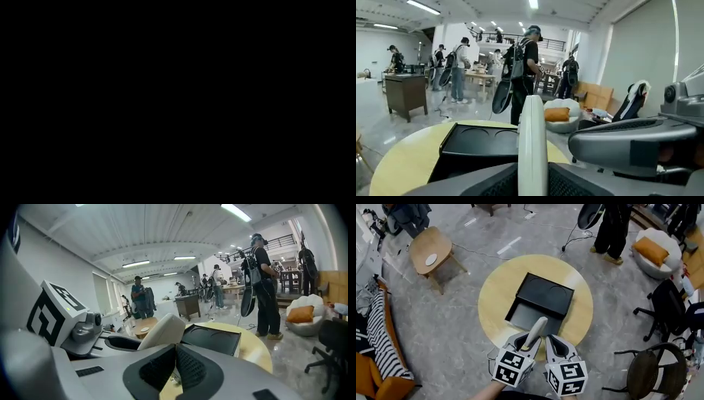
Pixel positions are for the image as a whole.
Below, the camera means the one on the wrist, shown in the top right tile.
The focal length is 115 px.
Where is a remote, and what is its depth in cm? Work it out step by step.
Location: (533, 157)
Edge pixels: (518, 162), (547, 162)
Size in the image = 547 - 518 = 29 px
Physical size ≈ 2.1 cm
Depth = focal length × physical size / size in the image = 115 × 2.1 / 29 = 8.3 cm
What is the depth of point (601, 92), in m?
2.270
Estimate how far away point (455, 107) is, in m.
2.396
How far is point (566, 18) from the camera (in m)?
3.276
